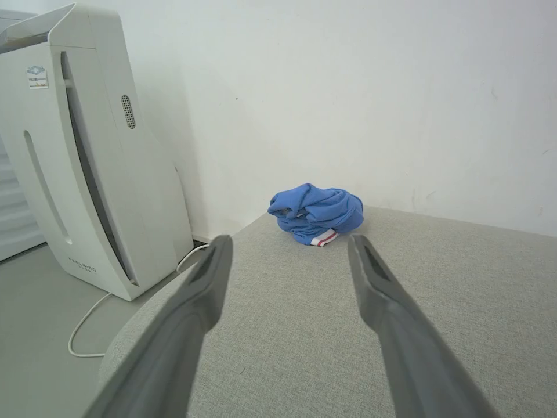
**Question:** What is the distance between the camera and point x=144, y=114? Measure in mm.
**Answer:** 1060

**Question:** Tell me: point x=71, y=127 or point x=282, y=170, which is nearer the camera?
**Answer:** point x=71, y=127

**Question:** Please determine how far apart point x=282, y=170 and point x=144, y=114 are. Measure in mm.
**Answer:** 584

